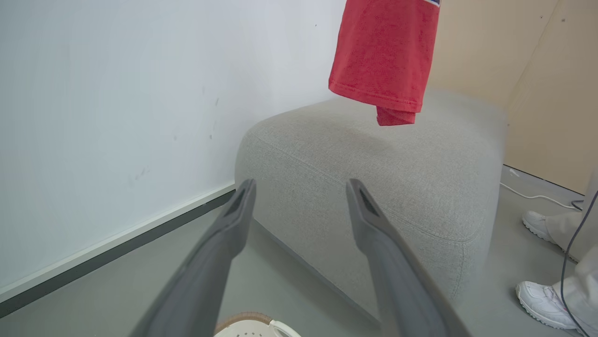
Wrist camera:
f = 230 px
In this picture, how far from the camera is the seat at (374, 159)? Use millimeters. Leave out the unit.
448
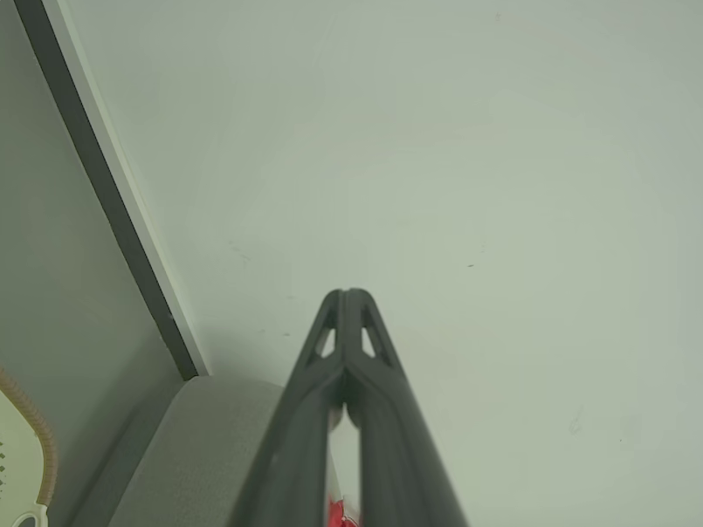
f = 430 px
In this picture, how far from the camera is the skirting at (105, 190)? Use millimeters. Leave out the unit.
648
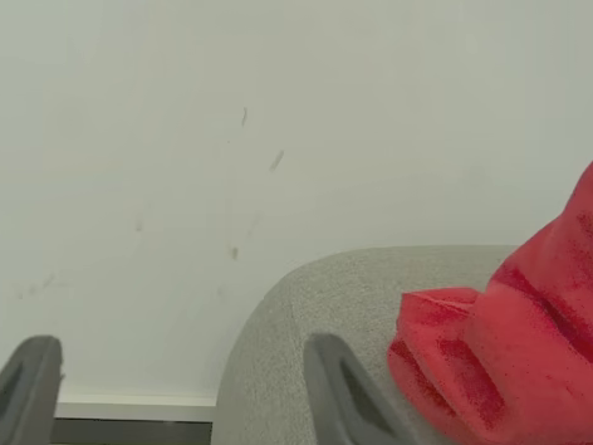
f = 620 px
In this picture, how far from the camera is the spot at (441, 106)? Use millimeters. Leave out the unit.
555
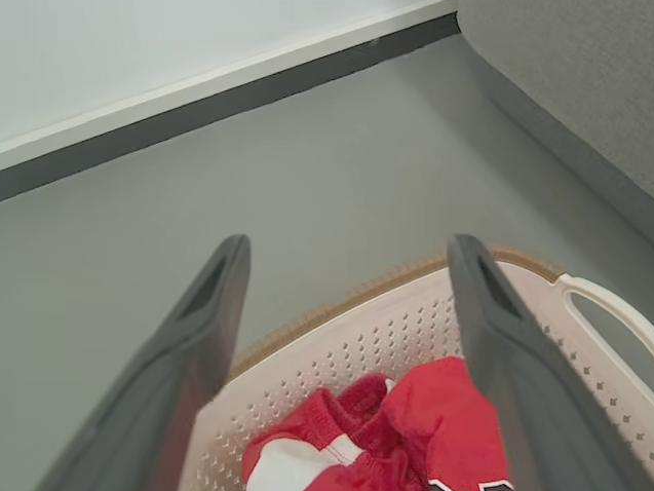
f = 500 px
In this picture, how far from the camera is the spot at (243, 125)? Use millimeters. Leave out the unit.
641
